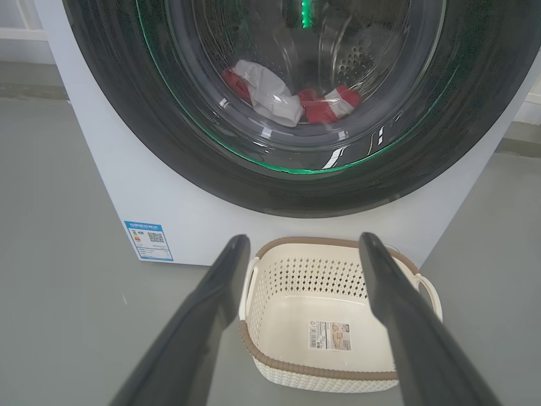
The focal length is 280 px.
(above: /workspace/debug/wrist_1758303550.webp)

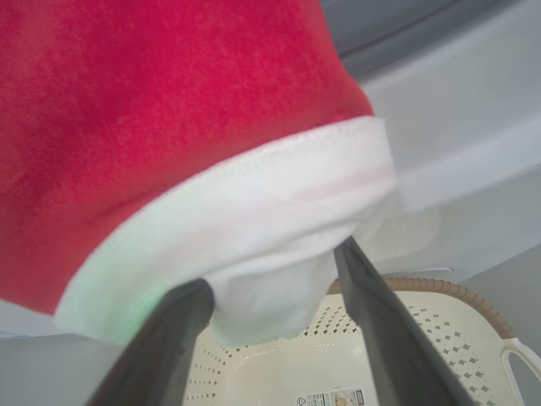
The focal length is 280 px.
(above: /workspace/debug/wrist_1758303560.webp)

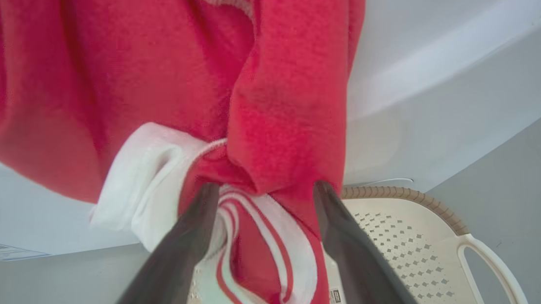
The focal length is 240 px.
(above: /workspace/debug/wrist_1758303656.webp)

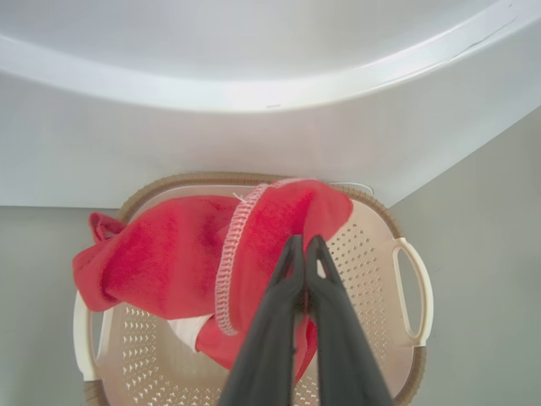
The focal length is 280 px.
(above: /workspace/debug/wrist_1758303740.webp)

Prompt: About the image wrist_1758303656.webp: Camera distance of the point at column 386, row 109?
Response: ~17.8 cm

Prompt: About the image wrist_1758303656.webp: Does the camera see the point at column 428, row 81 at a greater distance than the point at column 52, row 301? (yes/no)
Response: no

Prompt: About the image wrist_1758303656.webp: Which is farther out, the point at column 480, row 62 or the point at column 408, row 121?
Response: the point at column 408, row 121

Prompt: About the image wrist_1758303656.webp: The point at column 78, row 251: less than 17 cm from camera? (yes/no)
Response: no

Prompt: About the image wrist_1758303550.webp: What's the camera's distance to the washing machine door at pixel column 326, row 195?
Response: ~39.9 cm

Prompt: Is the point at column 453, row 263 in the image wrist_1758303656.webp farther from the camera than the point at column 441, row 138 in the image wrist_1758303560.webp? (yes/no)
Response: yes

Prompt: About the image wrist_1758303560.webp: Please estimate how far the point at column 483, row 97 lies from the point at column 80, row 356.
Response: ~44.6 cm

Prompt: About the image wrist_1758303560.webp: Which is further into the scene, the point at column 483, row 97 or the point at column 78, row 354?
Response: the point at column 78, row 354

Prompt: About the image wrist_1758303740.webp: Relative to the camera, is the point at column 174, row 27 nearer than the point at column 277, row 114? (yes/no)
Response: yes

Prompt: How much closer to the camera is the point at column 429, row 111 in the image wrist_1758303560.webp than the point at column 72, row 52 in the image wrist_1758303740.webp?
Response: 6.1 cm

